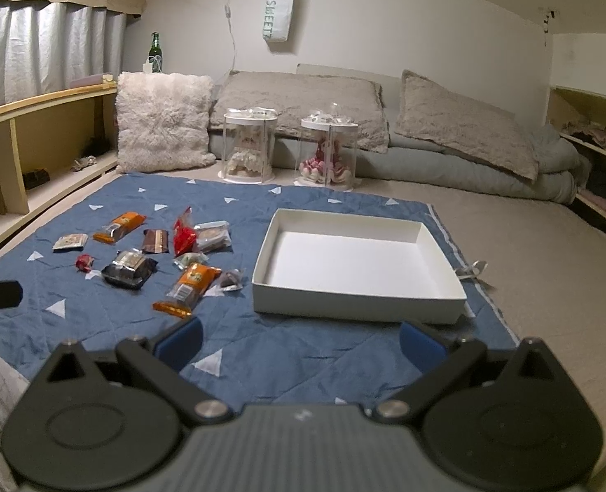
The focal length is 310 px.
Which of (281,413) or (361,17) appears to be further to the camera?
(361,17)

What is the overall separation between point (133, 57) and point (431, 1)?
1.561m

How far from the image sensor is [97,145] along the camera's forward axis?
103.5 centimetres

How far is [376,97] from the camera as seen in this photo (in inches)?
48.93

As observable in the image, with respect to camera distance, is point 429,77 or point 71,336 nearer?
point 71,336

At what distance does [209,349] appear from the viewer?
358 millimetres

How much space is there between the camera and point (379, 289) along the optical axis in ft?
1.660

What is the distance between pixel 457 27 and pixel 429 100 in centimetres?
52.2

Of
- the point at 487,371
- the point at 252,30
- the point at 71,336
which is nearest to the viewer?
the point at 487,371

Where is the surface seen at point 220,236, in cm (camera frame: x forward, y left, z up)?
(57.9, 16.0, 1.8)

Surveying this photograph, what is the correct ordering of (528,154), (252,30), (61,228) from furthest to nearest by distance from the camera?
(252,30) > (528,154) > (61,228)

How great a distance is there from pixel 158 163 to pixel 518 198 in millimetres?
1486

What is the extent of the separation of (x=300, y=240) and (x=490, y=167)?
0.981m

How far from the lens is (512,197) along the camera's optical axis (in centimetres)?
112.8

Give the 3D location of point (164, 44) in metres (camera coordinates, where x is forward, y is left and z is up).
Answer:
(1.219, 0.716, 1.050)

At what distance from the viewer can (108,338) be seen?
1.089 ft

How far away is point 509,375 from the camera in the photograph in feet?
0.200

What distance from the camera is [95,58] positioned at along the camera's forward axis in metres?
0.941

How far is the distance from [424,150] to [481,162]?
0.268m

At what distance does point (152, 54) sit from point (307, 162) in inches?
41.87

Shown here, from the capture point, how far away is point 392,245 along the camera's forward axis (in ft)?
2.122

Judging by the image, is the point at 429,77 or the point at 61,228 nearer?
the point at 61,228

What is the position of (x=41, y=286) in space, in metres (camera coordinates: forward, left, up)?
(0.370, 0.438, -0.066)
